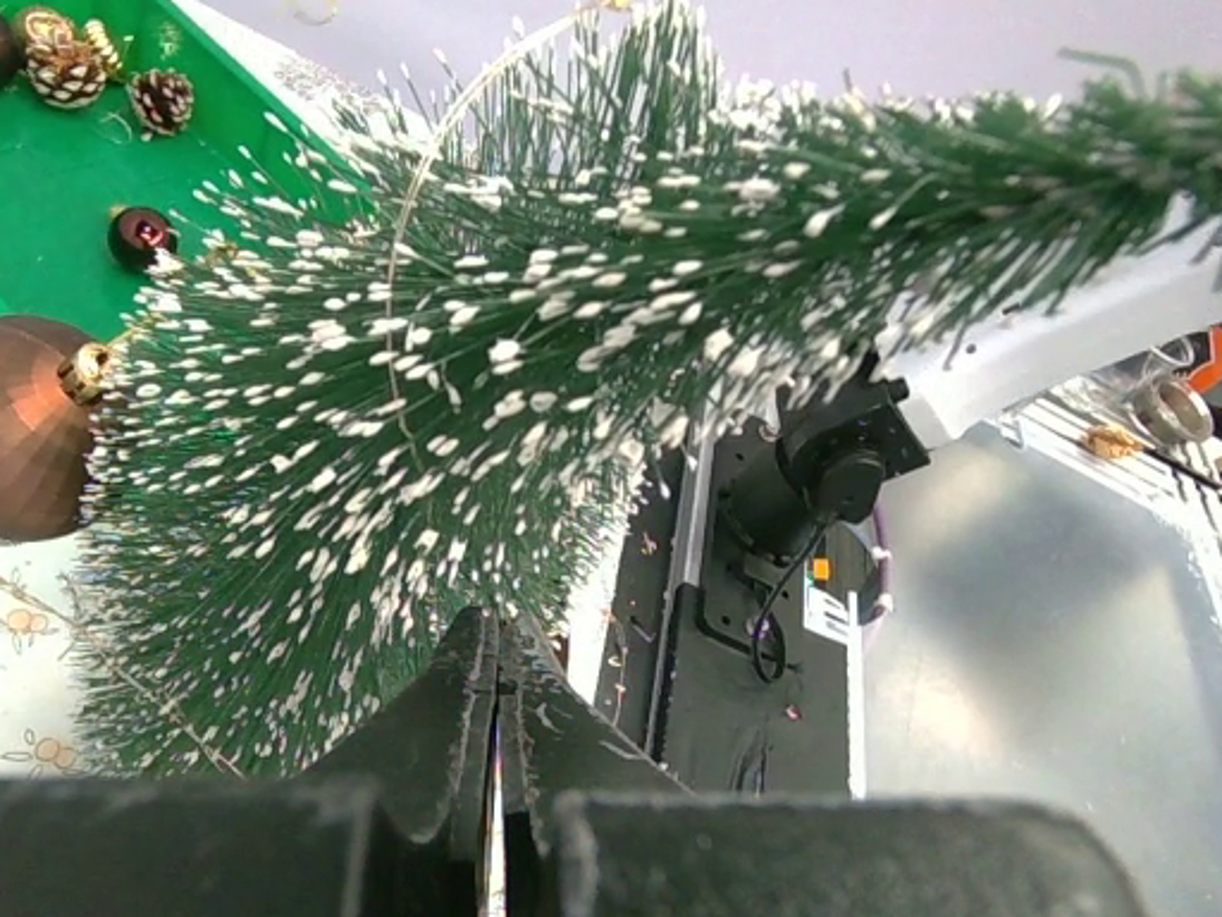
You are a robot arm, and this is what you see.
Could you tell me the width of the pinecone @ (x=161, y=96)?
Just about 3.7 cm.

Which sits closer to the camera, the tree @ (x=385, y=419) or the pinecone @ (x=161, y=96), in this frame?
The tree is closer.

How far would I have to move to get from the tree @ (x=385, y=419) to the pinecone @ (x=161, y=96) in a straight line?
roughly 54.7 cm

